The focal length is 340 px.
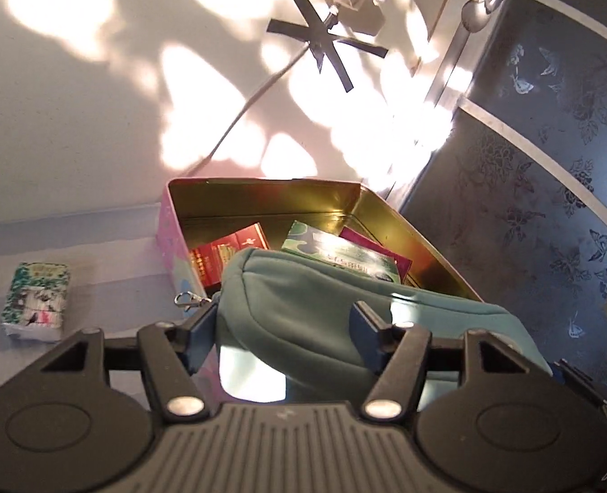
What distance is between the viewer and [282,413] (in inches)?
2.48

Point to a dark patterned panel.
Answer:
[575,141]

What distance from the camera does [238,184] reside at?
398mm

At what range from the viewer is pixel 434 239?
66.1 centimetres

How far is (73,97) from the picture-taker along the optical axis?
26.0 cm

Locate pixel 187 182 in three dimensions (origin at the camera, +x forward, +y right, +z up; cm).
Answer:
(35.7, -13.0, 7.1)

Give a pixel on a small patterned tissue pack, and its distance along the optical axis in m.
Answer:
(38, 296), 0.214 m

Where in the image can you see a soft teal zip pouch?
(292,301)

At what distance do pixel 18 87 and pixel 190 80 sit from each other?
198mm

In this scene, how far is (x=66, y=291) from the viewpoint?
0.781 ft

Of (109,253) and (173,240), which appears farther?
(109,253)

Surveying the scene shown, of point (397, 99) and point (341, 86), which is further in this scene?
point (397, 99)

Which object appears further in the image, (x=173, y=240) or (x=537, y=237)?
(x=537, y=237)

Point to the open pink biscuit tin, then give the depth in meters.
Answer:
[264,195], 0.431 meters

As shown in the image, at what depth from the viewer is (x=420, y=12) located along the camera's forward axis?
0.456 m

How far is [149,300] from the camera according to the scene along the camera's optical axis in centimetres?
29.2

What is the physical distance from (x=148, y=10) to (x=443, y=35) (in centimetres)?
50.7

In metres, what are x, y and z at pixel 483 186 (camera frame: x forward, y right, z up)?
(0.560, 0.339, 0.108)

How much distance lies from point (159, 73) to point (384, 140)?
462 mm

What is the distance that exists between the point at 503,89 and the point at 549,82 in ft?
0.312

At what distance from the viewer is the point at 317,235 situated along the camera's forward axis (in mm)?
353
